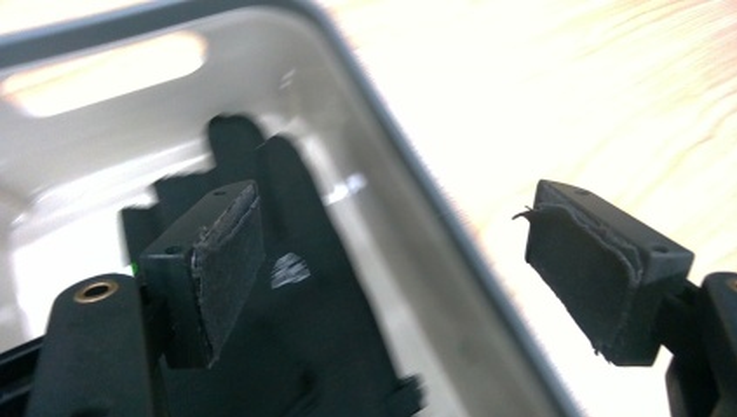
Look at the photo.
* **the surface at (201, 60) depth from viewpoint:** 190 mm
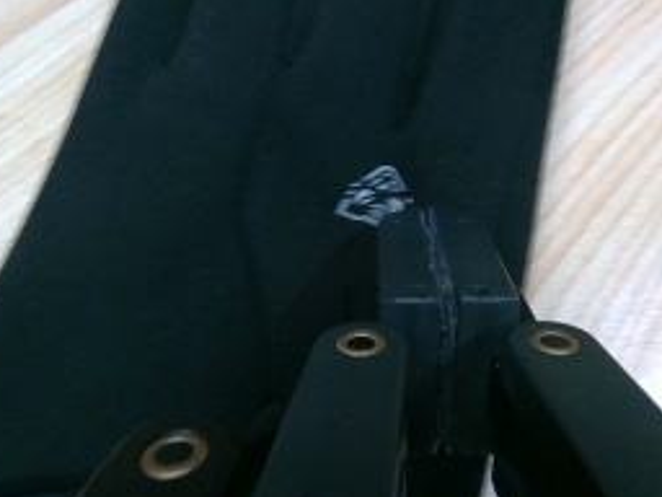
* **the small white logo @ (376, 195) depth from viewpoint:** 110 mm
